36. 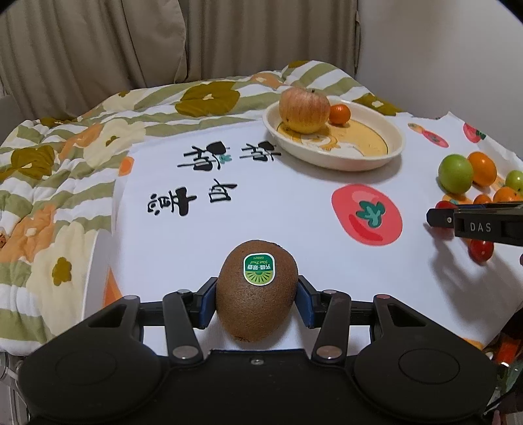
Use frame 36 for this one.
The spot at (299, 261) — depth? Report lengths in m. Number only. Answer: 0.194
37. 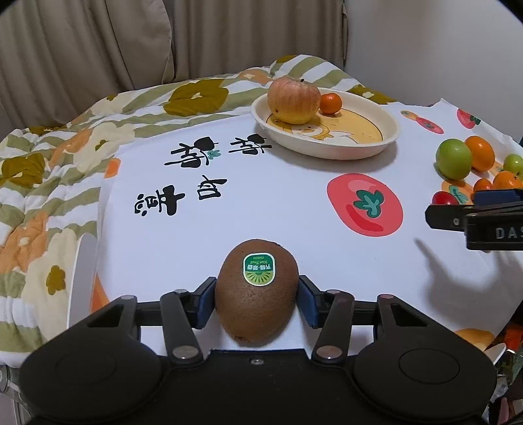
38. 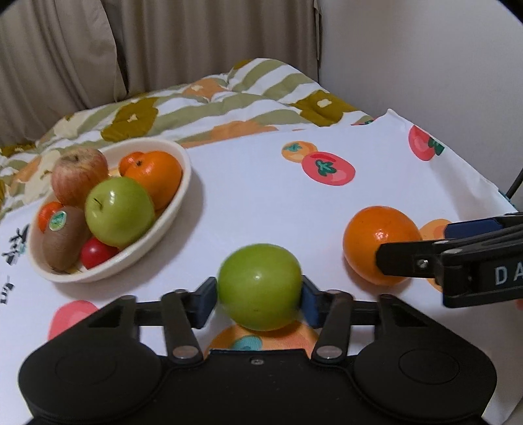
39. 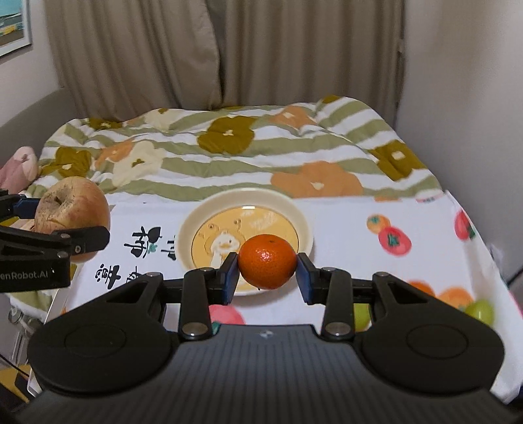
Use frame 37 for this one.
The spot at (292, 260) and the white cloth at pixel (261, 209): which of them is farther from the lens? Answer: white cloth at pixel (261, 209)
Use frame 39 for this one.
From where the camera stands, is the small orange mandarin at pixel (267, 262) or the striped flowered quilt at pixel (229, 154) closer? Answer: small orange mandarin
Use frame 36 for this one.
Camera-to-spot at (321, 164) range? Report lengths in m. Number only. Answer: 0.257
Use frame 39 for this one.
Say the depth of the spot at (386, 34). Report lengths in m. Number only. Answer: 0.977
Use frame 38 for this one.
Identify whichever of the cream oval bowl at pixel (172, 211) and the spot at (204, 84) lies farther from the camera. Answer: spot at (204, 84)
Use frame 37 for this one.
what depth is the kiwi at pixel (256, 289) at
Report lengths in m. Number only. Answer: 0.122
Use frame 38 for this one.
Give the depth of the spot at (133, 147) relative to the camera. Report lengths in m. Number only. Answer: 0.261
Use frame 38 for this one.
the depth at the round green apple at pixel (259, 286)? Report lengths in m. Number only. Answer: 0.118
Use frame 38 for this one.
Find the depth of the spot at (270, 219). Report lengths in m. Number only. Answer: 0.211
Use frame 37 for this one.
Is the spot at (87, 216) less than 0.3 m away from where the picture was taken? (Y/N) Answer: N
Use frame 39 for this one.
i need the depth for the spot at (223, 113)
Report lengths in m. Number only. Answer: 1.105
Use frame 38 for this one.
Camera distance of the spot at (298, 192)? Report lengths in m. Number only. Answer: 0.232
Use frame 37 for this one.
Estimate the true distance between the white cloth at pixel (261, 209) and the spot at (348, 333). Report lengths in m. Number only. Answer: 0.155
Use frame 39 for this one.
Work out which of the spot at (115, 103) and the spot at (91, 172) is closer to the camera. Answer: spot at (91, 172)
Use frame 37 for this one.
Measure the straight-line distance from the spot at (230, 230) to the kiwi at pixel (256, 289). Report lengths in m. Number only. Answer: 0.086
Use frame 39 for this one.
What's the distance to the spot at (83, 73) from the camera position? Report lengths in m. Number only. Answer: 1.065
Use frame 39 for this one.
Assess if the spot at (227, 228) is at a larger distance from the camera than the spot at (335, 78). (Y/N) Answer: N
